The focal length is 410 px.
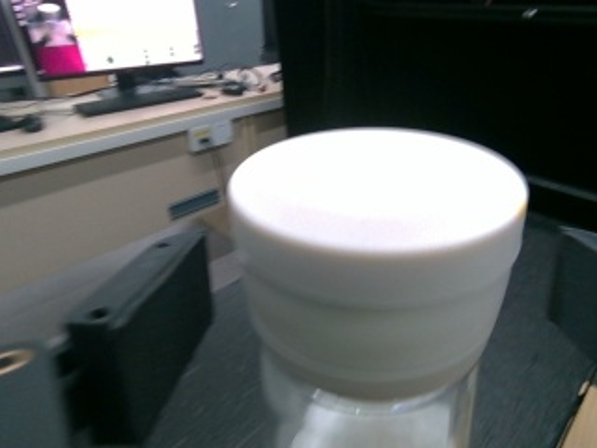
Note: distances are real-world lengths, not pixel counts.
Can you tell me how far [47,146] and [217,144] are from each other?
489 mm

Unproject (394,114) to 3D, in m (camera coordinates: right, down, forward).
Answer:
(0.326, -0.369, 1.348)

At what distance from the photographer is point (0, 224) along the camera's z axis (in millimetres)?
1107

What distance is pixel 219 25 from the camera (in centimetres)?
414.6

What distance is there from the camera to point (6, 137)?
1153 mm

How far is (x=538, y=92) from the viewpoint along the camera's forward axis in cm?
95.7

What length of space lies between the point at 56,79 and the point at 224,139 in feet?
1.798

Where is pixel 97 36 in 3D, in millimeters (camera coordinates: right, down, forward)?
(-649, -611, 1377)

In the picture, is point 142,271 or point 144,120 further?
point 144,120

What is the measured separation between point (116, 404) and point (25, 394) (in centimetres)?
1.6

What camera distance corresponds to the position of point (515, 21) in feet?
2.995

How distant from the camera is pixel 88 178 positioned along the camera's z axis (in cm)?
120.4

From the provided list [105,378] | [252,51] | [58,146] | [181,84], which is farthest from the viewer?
[252,51]

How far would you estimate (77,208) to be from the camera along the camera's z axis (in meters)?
1.214

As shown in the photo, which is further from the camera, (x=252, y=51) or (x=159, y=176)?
(x=252, y=51)

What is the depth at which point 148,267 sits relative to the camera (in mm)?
85

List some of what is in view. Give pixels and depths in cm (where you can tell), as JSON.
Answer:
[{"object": "jar", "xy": [379, 245]}, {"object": "monitor", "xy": [116, 38], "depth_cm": 141.3}]

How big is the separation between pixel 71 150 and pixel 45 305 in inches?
30.55
